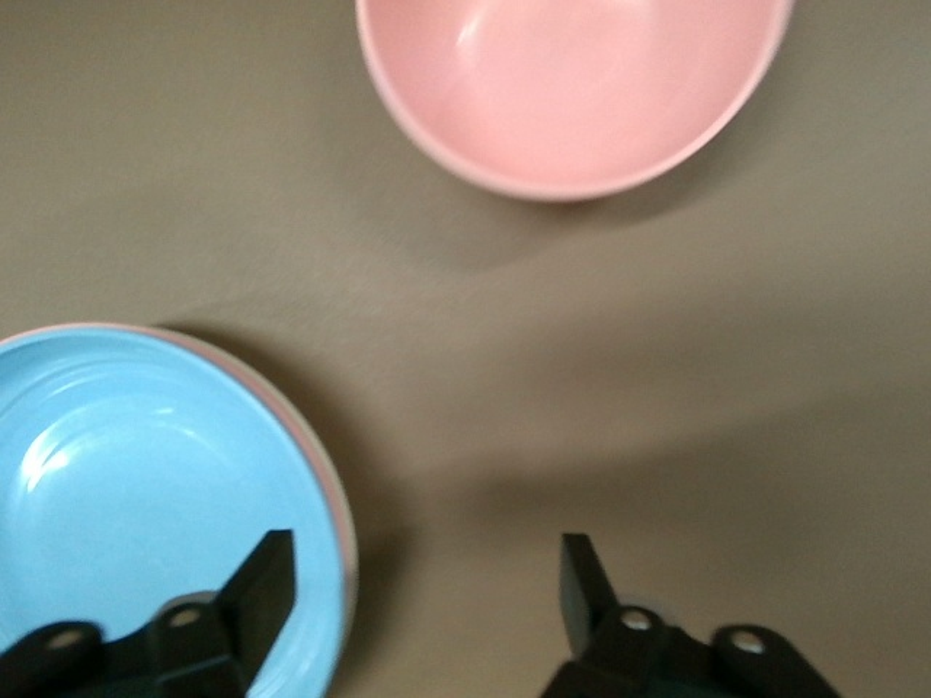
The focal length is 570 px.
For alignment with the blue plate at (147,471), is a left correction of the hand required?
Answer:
yes
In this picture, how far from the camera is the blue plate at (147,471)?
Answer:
That's 0.26 metres.
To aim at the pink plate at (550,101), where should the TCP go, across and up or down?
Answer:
Slide 0.04 metres to the right and 0.15 metres up.
